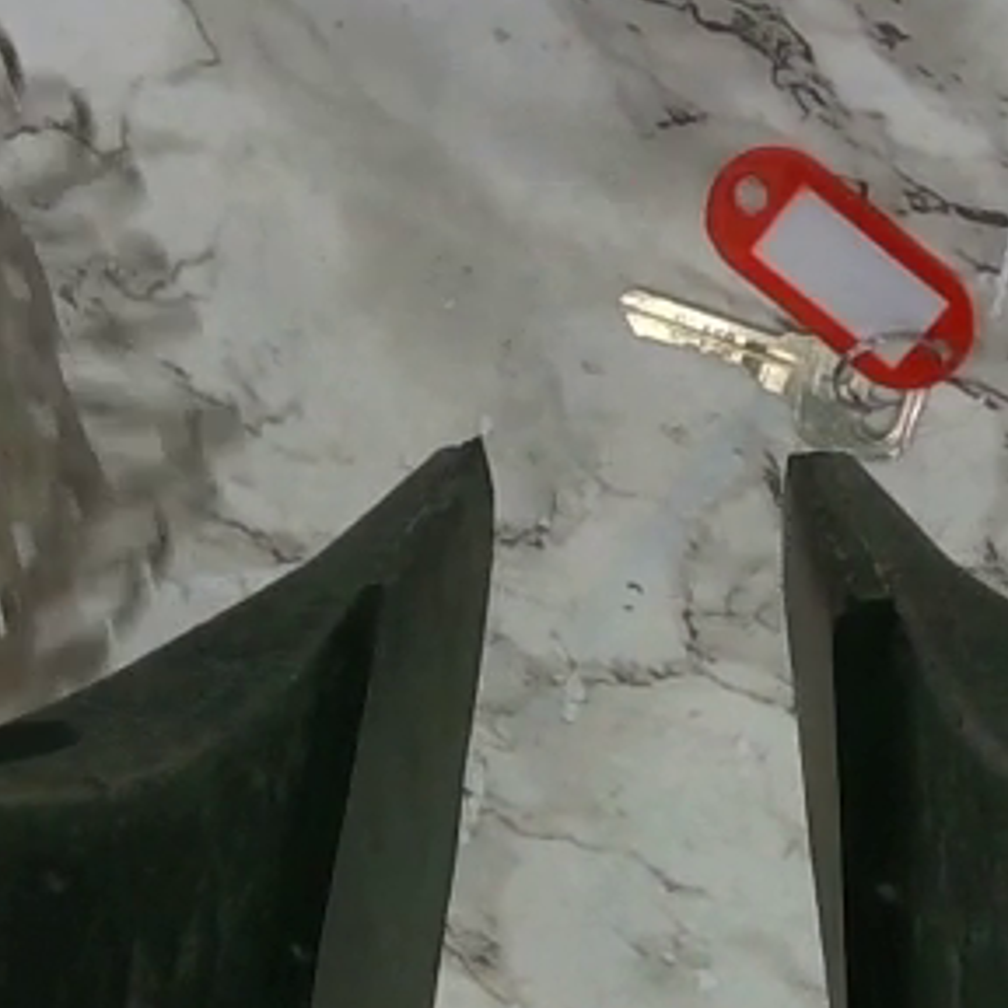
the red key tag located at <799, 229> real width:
2.3cm.
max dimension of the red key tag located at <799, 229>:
5.0cm.
